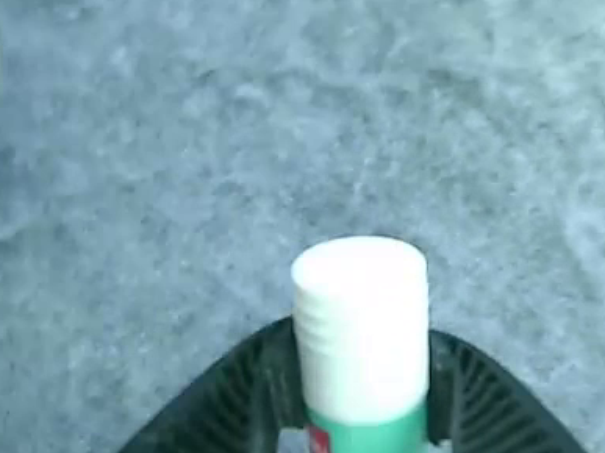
What's the depth to the spot at pixel (8, 127)? Answer in inches. Reply in plain English.

6.9 inches.

Estimate depth: the spot at pixel (393, 219). Answer in inches. Reply in plain English.

I'd say 6.7 inches.

How far is the glue stick at (360, 302) from where the picture was taken? Answer in inches. Reply in plain English.

Roughly 4.2 inches from the viewpoint.

How far off is the spot at pixel (388, 164) from whoever took this picture? Answer in inches. Reply in plain English.

That's 6.7 inches.

which of the spot at pixel (358, 247) and the spot at pixel (371, 147) does the camera see from farther away
Reply in plain English.

The spot at pixel (371, 147) lies farther out.

